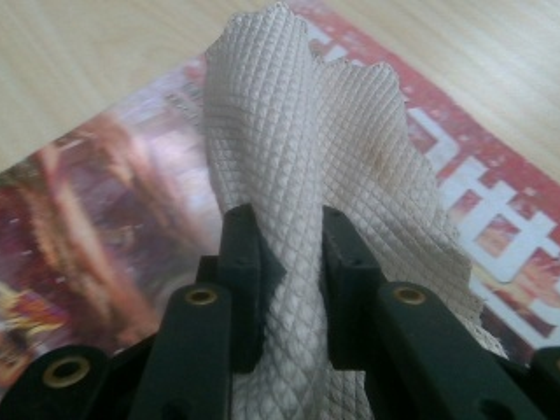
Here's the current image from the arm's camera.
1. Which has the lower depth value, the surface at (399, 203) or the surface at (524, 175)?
The surface at (399, 203).
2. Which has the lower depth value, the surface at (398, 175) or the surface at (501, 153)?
The surface at (398, 175).
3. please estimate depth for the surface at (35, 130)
0.126 metres.
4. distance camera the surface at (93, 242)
0.108 metres.
